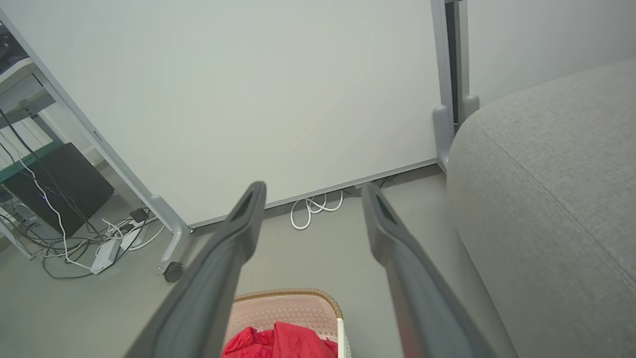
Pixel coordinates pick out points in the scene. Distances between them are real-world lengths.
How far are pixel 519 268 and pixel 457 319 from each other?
0.922ft

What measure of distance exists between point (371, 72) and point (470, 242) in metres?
0.43

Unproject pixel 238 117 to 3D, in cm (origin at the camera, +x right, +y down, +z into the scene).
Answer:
(-21.5, -16.7, 67.1)

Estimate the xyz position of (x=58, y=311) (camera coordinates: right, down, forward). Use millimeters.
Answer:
(-1032, 534, 906)

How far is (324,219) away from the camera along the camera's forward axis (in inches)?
31.74

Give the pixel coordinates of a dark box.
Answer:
(52, 191)

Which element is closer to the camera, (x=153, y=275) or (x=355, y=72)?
(x=355, y=72)

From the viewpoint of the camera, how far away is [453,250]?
0.57m

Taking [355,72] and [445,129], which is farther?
[445,129]

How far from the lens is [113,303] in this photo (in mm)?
837

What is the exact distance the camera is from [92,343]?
2.349 ft

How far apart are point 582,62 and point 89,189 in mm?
2469

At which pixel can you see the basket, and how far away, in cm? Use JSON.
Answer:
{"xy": [285, 310], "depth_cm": 48.1}

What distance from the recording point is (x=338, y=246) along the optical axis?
698 mm

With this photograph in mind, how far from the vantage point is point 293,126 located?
0.68 metres

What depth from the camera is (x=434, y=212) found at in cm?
68.0

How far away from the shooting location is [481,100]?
2.086ft

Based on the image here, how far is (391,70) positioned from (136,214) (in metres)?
1.36

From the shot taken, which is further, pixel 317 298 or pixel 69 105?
pixel 69 105
